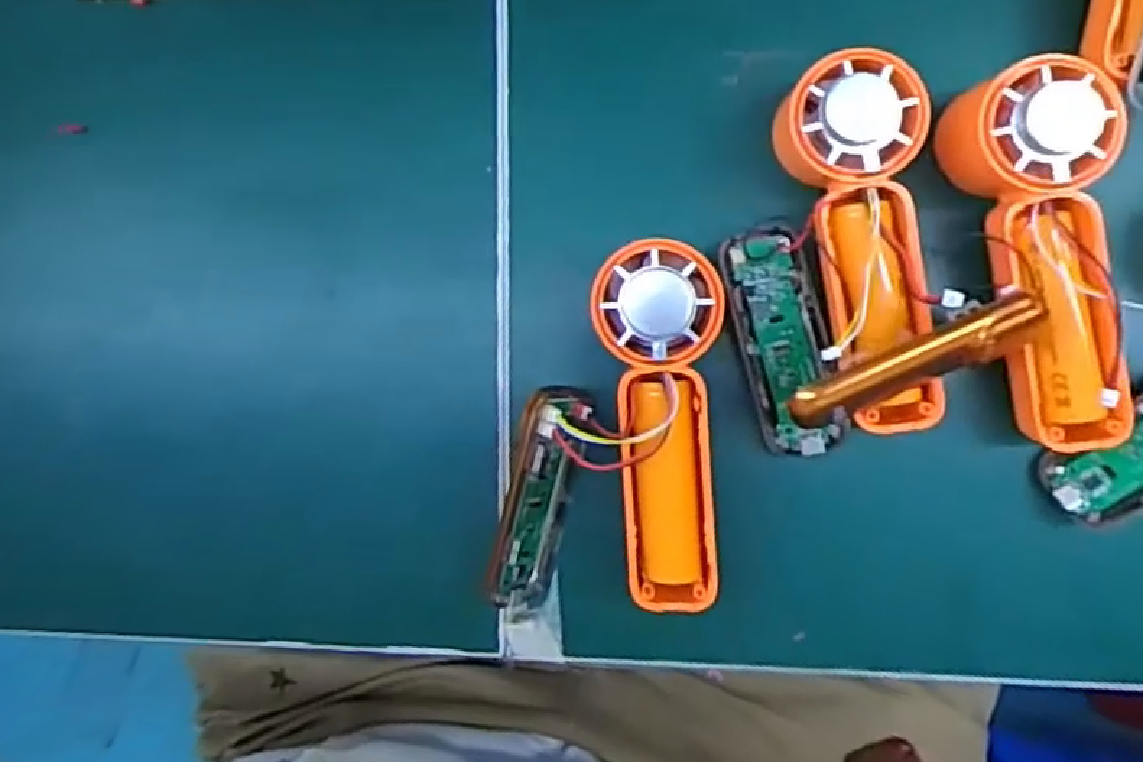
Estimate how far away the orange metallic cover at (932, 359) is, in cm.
27.2
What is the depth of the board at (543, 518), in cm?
31.3
